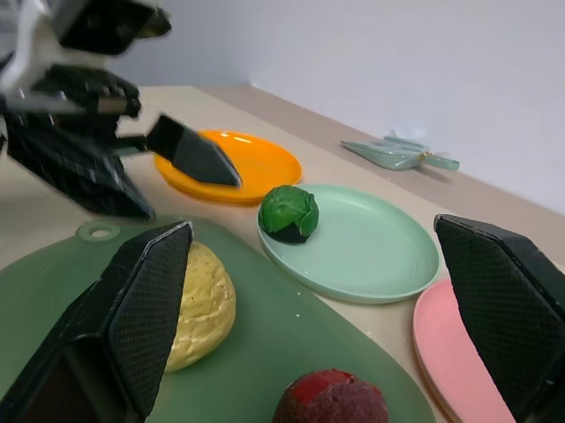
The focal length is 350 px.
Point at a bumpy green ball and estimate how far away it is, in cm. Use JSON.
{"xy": [289, 215], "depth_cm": 33.8}
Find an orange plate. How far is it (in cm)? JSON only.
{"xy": [266, 166], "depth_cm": 50.8}
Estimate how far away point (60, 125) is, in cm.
16.9
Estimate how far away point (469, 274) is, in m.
0.083
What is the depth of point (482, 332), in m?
0.078
